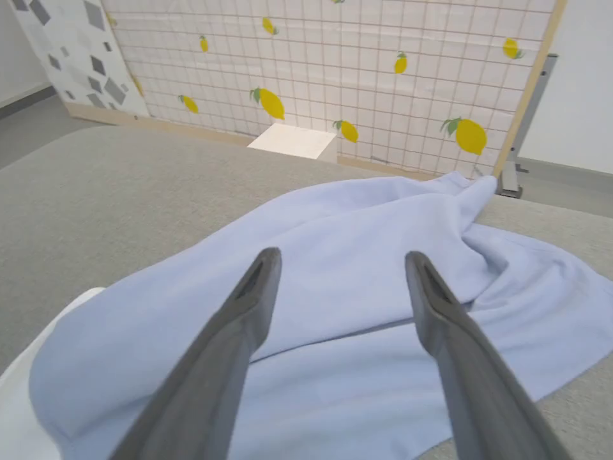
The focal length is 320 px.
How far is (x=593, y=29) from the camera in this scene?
2.124 feet

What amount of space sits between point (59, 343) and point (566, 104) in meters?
1.11

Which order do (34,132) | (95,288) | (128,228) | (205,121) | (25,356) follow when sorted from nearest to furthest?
1. (25,356)
2. (95,288)
3. (128,228)
4. (205,121)
5. (34,132)

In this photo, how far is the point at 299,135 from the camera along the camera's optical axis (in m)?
0.97

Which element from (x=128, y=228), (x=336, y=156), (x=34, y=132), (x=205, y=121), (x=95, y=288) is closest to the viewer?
(x=95, y=288)

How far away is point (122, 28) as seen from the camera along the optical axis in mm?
1046

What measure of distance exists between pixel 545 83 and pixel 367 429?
3.123ft

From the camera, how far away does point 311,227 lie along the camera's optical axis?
0.29 metres

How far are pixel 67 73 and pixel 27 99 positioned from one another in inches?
23.13

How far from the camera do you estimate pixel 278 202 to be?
33.1 cm

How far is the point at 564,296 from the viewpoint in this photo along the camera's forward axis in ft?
0.80

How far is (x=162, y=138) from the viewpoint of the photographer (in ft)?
1.76

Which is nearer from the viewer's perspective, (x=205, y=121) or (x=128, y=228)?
(x=128, y=228)

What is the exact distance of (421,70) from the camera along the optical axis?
28.81 inches

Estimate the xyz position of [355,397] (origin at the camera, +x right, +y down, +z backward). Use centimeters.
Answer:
(3.1, 10.4, -19.2)

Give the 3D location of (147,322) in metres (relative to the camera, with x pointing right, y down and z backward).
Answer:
(-0.115, 0.068, -0.236)

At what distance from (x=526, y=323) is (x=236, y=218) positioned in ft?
0.95

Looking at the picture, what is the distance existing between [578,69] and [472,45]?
319 mm

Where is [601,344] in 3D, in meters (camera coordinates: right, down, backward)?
(0.231, 0.090, -0.222)

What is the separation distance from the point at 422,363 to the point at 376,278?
71mm

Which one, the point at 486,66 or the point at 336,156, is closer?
the point at 486,66

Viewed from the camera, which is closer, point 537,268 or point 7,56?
point 537,268

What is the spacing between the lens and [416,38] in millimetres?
693
